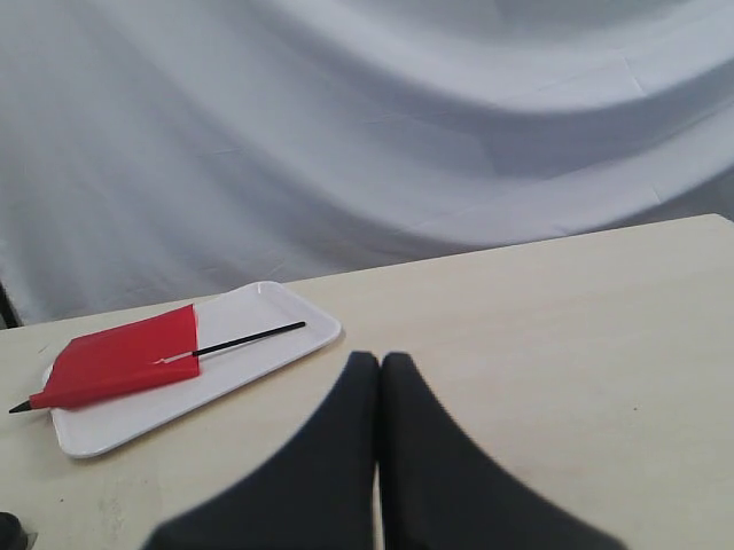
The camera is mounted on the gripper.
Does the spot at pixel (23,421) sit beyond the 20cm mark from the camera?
yes

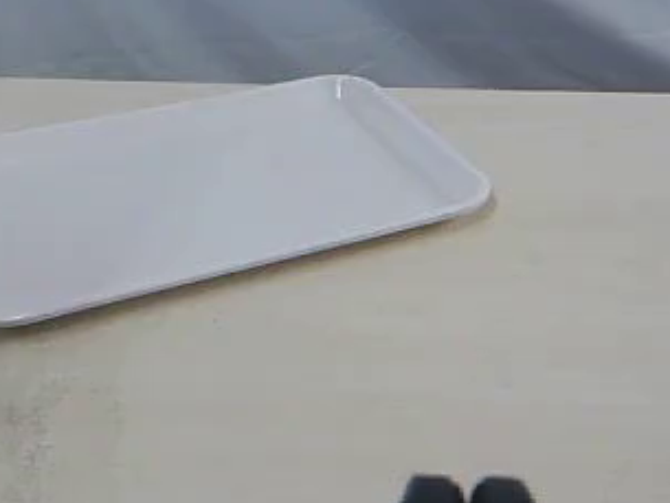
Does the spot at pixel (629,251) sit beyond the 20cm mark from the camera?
yes

